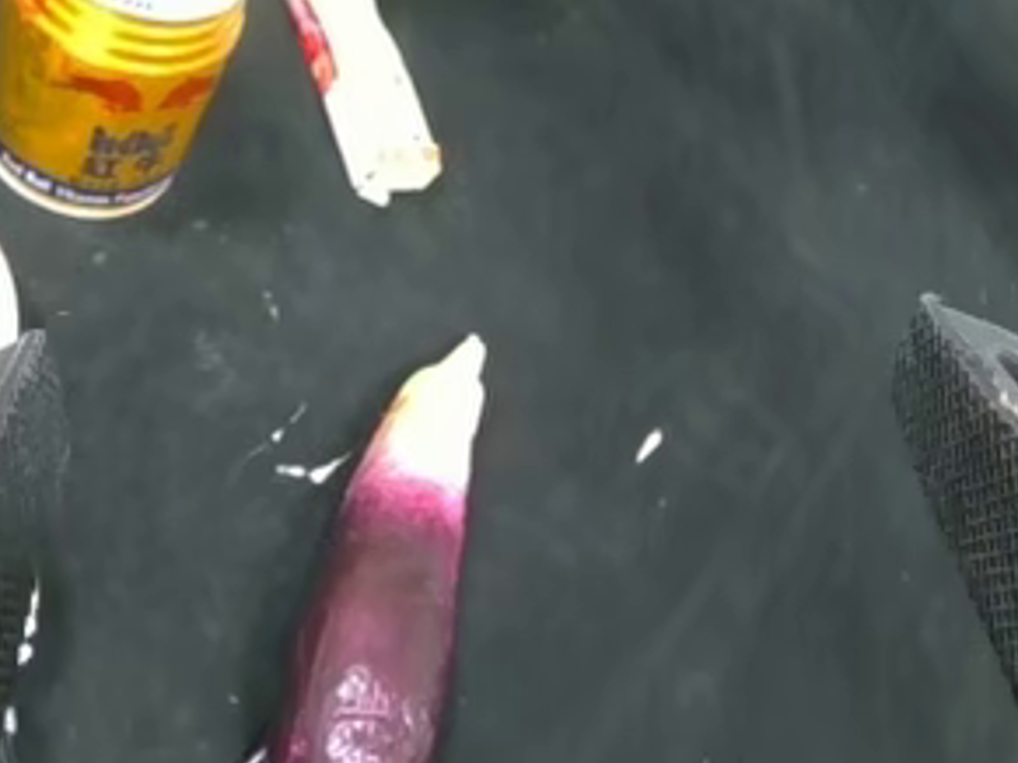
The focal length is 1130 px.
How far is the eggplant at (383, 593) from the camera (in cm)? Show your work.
True size ≈ 3.7 cm
Edges: (320, 577), (455, 613)
Apparent size = sqrt((455 - 320)^2 + (613 - 577)^2) = 140 px
Distance from the camera = focal length * true size / apparent size = 1130 * 3.7 / 140 = 29.9 cm
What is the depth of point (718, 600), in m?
0.386
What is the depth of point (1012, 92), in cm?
62.7
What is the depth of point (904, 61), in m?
0.591
